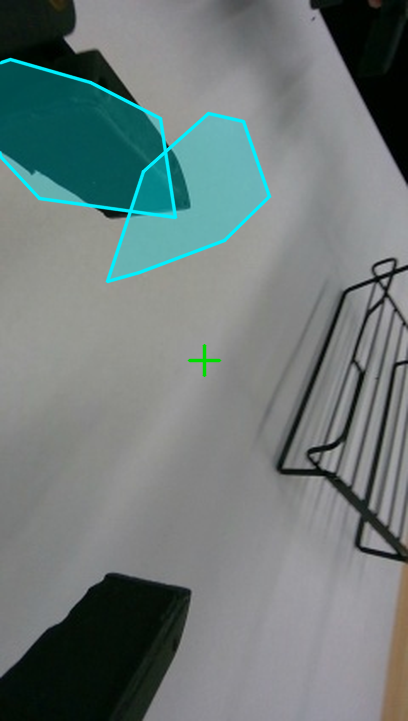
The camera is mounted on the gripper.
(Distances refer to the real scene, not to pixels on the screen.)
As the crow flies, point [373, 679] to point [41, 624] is 260 mm.
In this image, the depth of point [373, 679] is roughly 269 mm.
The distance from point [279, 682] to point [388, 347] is 307 mm.
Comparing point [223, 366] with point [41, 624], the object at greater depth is point [223, 366].
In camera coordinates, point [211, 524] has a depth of 205 mm.
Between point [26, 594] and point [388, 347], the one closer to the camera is point [26, 594].
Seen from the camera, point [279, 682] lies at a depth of 213 mm.
